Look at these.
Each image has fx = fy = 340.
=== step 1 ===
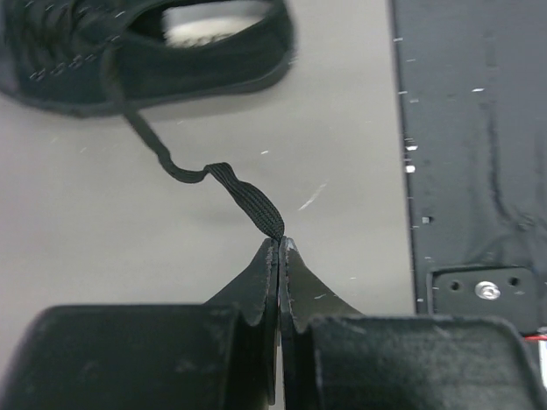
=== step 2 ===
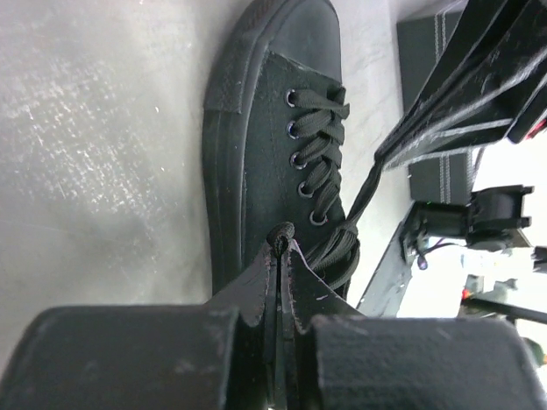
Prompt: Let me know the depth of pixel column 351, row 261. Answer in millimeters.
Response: 201 millimeters

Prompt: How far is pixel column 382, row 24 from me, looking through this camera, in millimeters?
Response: 368 millimeters

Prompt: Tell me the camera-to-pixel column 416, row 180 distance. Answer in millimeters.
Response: 495 millimeters

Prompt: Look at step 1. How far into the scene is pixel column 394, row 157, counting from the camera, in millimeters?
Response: 253 millimeters

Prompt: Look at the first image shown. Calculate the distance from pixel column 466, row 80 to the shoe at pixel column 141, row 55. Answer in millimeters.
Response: 218 millimeters

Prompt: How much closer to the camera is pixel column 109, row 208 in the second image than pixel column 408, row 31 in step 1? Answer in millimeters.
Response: 95 millimeters

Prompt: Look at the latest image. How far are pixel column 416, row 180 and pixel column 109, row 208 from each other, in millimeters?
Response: 448 millimeters

